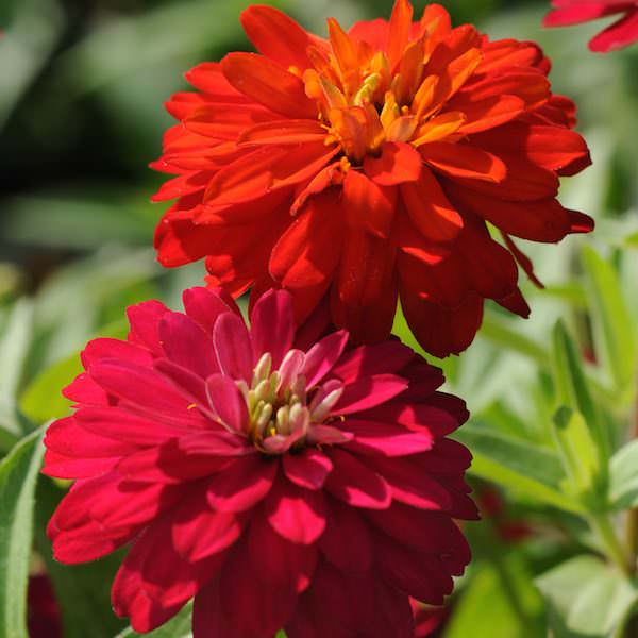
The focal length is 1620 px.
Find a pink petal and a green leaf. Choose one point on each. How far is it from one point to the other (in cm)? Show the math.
Pink petal: pixel (126, 425), depth ≈ 20.1 cm
Green leaf: pixel (576, 388), depth ≈ 26.5 cm
Offset in the image plane ≈ 6.6 cm
Depth offset = 26.5 − 20.1 = 6.4 cm
Straight-line distance = √(offset in the image plane² + depth offset²) = √(6.6² + 6.4²) = 9.2 cm
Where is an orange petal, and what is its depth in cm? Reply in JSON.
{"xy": [268, 84], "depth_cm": 22.5}
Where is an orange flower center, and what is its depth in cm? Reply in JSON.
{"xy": [386, 91], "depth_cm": 23.3}
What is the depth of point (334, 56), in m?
0.236
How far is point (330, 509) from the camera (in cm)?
20.3
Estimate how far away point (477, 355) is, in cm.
34.2
